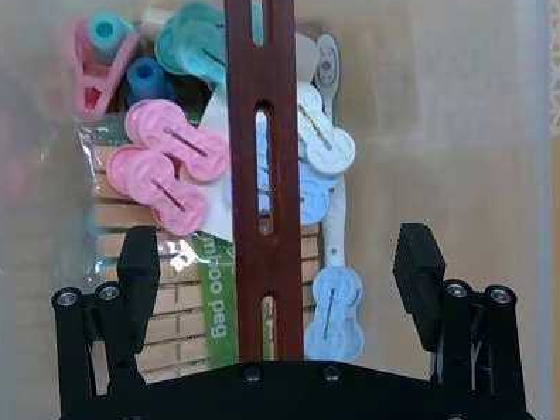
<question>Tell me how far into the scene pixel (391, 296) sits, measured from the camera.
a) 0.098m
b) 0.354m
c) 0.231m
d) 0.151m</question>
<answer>b</answer>
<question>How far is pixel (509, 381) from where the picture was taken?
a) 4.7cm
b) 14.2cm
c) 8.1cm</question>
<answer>b</answer>
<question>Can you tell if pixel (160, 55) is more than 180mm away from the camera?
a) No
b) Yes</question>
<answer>b</answer>
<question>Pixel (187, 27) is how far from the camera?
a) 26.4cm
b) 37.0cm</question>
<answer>a</answer>
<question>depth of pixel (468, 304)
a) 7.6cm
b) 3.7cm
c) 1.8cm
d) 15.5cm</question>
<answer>d</answer>
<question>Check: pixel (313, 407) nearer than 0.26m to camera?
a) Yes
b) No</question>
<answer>a</answer>
